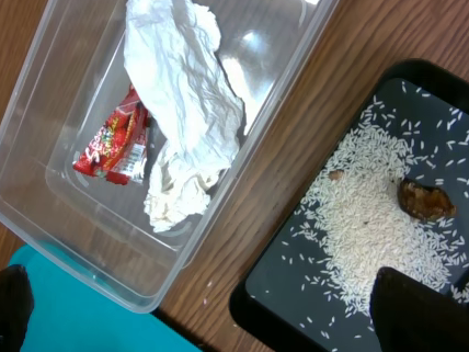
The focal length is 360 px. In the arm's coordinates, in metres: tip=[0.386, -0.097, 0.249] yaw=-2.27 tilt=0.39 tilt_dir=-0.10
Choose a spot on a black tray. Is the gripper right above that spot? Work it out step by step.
Black tray: at (270, 314)
Where the gripper would land: (262, 163)
Offset right in the picture ≈ 0.012 m
Offset up in the picture ≈ -0.151 m
Picture right, in the arm's axes = (cos(yaw), sin(yaw)) = (cos(-2.27), sin(-2.27)) = (-0.644, -0.765)
Picture up, in the arm's axes = (-sin(yaw), cos(yaw)) = (0.765, -0.644)
Move = offset right * picture right + offset up * picture up = 0.012 * (-0.644, -0.765) + (-0.151) * (0.765, -0.644) = (-0.123, 0.088) m
Target = tip + move = (0.386, -0.097) + (-0.123, 0.088) = (0.263, -0.009) m
Length of the move = sqrt((-0.123)^2 + 0.088^2) = 0.151 m
Lined up (within 0.02 m)? 0.151 >= 0.02, so no
